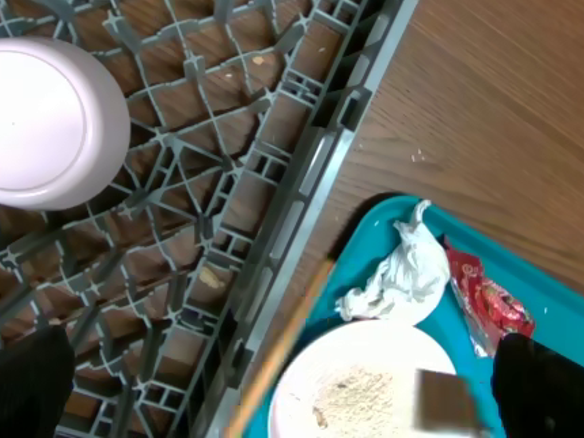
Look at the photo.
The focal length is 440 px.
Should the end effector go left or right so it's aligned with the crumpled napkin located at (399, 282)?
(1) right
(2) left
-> (1)
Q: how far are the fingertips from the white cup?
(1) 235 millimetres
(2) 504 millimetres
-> (1)
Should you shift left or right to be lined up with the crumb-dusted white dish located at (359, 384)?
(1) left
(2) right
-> (2)
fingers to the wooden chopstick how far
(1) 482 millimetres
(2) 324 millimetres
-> (2)
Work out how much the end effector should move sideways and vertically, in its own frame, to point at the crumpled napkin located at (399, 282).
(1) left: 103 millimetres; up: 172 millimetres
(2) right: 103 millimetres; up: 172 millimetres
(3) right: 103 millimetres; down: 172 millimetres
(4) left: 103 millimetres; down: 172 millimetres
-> (3)
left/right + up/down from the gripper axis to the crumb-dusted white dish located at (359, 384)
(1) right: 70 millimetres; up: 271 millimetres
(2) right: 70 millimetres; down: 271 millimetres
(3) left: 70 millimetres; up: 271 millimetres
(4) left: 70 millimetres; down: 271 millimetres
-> (2)
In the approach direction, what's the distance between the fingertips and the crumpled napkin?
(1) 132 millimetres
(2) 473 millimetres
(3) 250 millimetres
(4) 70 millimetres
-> (3)
